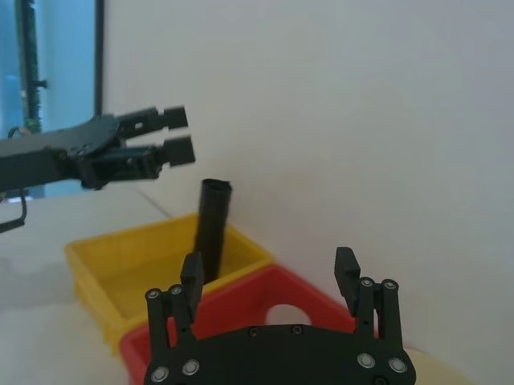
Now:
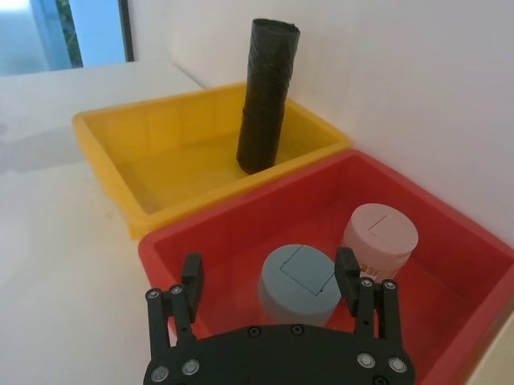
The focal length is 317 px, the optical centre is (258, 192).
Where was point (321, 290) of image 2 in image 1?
hidden
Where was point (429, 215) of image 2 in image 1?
[325, 311]
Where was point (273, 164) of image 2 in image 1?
[218, 277]
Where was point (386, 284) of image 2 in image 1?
on the gripper
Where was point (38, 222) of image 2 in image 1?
[24, 332]
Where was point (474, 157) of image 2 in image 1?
hidden
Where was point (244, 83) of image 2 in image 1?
[196, 215]
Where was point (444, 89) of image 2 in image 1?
[323, 226]
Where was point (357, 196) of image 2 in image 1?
[279, 299]
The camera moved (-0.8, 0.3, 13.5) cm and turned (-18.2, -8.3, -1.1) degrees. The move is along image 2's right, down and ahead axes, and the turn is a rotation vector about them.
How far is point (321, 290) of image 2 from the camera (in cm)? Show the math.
Same point in image 1: hidden, so can't triangulate
Estimated depth ≈ 18.2 cm
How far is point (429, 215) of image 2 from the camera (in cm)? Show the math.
Same point in image 1: (325, 311)
Lens distortion: small
With the camera's turn undone = (325, 311) rotated by (18.2, 8.3, 1.1) degrees = (368, 209)
Parallax in x = 368 - 429 = -61 px
Pixels from centre = 368 - 258 = 110 px
Depth = (focal length × move right - pixels from centre × move ahead) / parallax = (317 × (-0.8) - 110 × 13.5) / (-61) = (-253.6 - 1485) / (-61) = -1738.6 / (-61) = 28.5 cm
